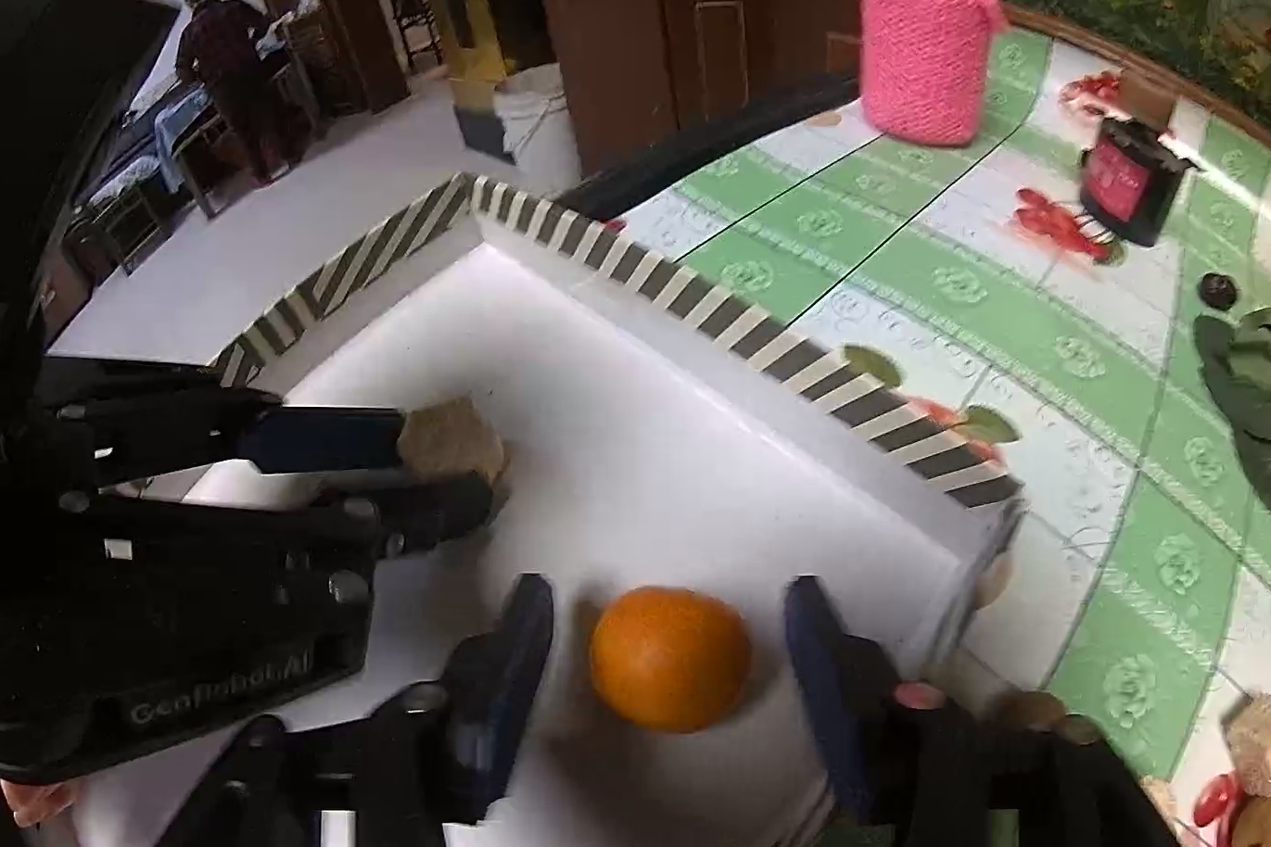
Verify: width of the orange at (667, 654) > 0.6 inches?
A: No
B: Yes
B
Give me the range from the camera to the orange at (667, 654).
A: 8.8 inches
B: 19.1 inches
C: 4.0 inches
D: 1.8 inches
C
